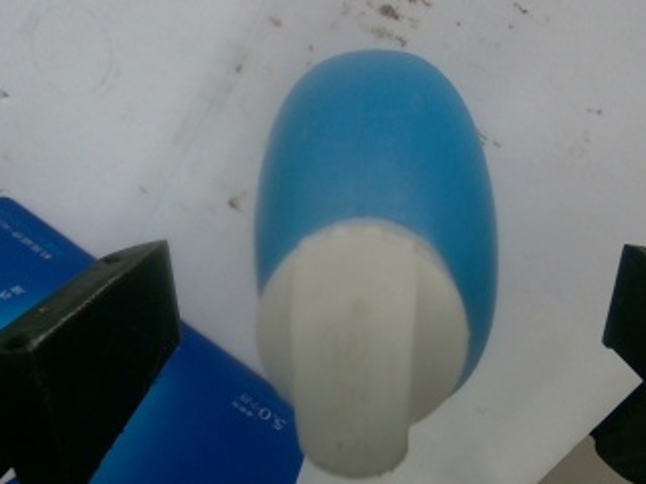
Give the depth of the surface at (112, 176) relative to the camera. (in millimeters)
274 mm
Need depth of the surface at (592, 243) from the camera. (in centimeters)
23.2 cm
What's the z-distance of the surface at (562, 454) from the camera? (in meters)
0.264 m
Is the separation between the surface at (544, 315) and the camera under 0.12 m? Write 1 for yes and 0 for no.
0
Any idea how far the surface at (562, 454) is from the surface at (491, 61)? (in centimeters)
23.9 cm
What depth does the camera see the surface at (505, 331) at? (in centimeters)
25.2 cm
